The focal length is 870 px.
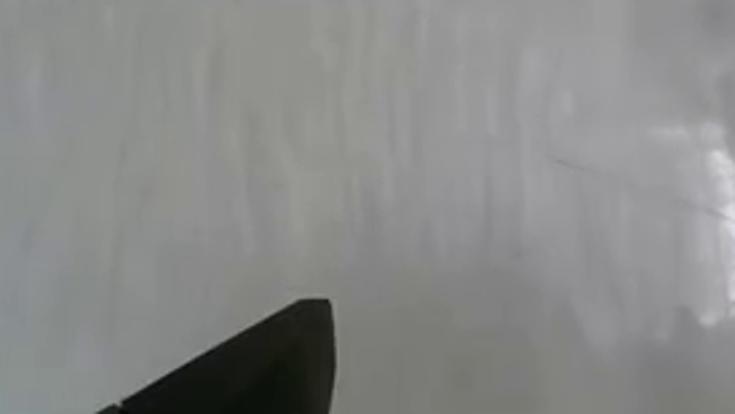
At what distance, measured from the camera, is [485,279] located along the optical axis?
17.5 cm

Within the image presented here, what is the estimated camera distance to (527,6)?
180mm

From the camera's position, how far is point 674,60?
0.563ft

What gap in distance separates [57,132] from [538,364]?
116 millimetres

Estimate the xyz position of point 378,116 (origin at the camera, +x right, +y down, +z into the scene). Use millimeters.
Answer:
(3, -19, 184)

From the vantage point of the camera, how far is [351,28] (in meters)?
0.19

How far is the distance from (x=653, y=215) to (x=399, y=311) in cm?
5.5

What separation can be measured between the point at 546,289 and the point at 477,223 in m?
0.02

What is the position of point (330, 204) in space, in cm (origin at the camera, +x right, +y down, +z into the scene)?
(-0.7, -0.1, 18.4)

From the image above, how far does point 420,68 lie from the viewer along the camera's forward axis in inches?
7.22

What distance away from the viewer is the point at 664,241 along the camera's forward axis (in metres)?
0.17

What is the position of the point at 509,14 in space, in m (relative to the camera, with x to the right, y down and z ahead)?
(0.030, -0.041, 0.180)

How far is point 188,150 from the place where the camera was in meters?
0.19

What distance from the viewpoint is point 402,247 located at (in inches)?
7.07

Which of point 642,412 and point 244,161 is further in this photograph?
point 244,161

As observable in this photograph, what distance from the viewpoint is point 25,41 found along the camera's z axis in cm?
20.4

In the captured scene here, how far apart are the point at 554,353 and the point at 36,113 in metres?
0.12

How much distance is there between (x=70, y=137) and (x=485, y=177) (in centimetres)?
9.2

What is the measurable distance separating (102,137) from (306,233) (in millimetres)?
51
